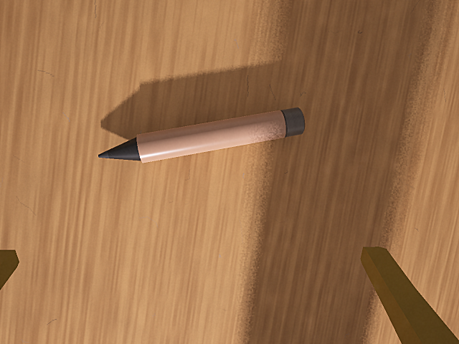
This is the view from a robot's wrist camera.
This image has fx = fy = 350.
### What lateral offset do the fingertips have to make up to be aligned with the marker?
About 0.1 inches to the right.

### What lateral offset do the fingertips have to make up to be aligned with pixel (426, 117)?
About 6.1 inches to the right.

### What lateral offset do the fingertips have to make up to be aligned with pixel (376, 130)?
About 4.6 inches to the right.

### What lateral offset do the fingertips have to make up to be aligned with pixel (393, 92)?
About 5.1 inches to the right.

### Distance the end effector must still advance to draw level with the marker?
It's 4.4 inches.

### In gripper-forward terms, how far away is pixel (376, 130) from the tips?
It's 5.6 inches.

